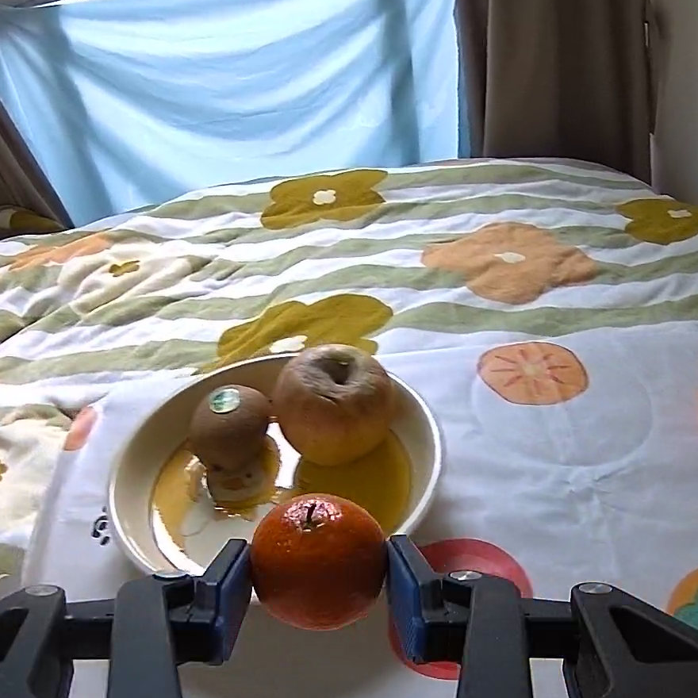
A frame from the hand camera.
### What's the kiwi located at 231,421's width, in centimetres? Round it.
Something like 5 centimetres.

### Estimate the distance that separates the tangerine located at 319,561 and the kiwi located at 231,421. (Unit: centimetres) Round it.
Roughly 23 centimetres in a straight line.

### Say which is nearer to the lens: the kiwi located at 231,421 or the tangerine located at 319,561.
The closer one is the tangerine.

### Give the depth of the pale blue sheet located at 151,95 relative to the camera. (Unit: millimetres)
Around 1436 millimetres.

